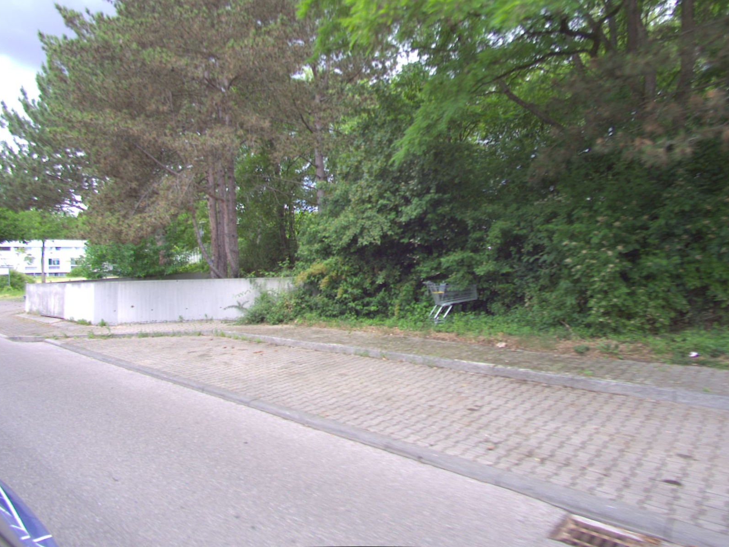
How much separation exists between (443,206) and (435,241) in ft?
2.84

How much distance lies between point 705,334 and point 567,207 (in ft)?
8.97

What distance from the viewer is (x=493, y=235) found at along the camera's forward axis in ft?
28.8

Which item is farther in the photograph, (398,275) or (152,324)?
(152,324)

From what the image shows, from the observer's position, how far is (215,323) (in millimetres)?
11888

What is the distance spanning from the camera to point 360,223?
10338mm

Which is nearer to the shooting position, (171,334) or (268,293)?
(171,334)

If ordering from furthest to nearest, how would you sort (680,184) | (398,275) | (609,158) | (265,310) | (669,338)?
(265,310), (398,275), (609,158), (680,184), (669,338)

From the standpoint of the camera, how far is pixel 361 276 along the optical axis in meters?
11.1

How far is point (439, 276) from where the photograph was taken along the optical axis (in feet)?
34.0

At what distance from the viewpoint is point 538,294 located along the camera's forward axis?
27.6 ft

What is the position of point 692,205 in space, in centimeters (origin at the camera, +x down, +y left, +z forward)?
(-100, -497, 686)

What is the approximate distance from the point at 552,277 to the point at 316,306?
19.0ft

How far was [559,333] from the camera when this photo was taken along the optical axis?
7.49 metres

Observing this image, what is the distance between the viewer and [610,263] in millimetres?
6807

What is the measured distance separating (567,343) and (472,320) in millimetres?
2330

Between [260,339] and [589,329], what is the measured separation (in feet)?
20.1

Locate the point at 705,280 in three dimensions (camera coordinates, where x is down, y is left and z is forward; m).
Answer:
(0.10, -5.04, 6.69)

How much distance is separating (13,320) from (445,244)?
14.2 m

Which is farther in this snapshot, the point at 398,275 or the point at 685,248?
the point at 398,275

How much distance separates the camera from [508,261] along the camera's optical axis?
359 inches

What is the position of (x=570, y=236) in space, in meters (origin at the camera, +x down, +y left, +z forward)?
(-0.57, -3.28, 7.23)

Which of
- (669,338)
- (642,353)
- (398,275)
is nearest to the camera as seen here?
(642,353)
